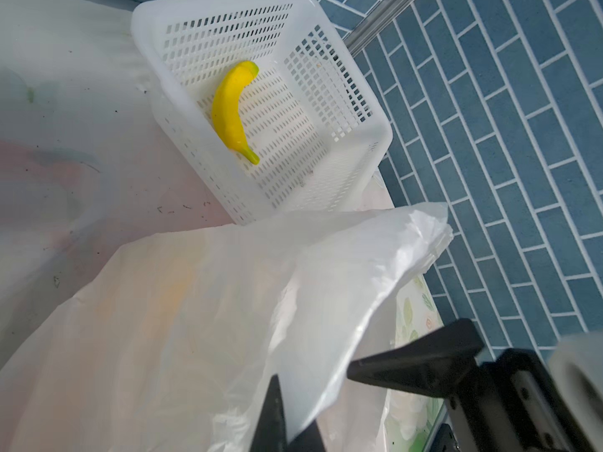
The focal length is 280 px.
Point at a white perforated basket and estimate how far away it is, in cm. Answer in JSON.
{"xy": [317, 130], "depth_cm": 52.3}
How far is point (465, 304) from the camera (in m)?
0.646
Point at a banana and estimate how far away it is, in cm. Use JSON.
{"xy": [228, 126], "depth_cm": 35.6}
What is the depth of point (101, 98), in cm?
30.1
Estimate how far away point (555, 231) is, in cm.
50.6
